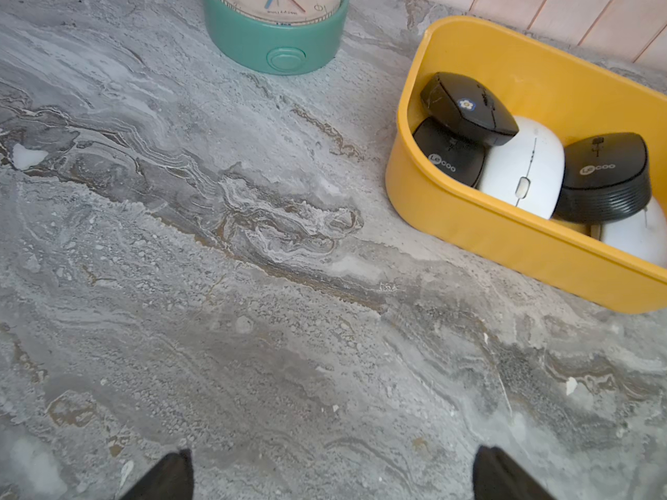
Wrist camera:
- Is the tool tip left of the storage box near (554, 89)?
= Yes.
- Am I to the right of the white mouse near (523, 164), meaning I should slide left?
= No.
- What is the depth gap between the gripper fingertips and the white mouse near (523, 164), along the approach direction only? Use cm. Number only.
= 19.5
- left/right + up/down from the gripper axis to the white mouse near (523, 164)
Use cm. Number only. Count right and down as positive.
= [+13.9, -3.4]
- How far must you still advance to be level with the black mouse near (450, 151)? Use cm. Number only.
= 18.8
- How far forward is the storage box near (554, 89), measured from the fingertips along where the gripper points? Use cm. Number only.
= 25.0
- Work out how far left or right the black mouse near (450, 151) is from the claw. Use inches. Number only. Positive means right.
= +3.2
